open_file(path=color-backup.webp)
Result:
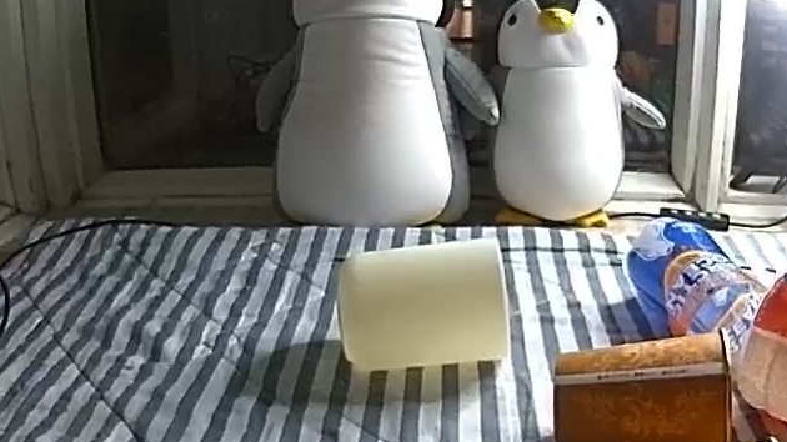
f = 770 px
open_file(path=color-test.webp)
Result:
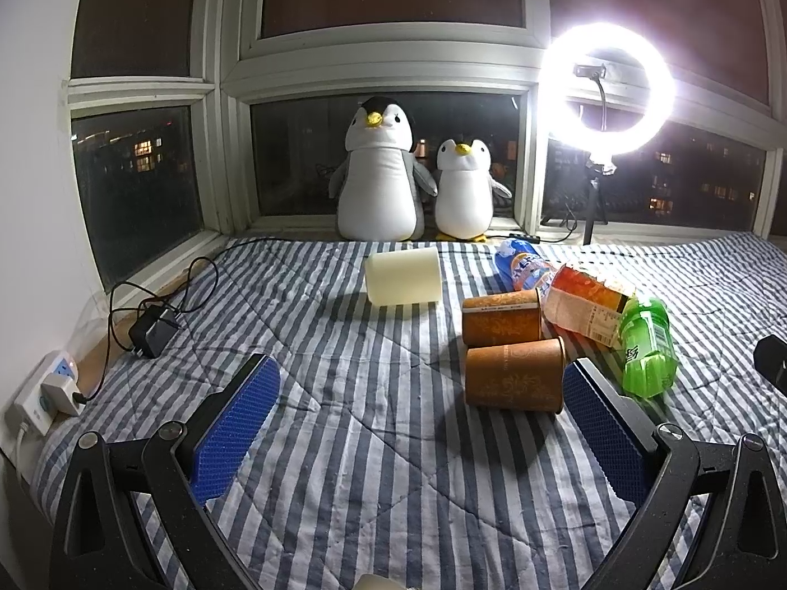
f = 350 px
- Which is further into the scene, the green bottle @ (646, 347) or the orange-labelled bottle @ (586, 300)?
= orange-labelled bottle
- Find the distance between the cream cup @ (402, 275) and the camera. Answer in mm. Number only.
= 455
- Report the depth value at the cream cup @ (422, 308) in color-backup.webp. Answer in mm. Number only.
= 452
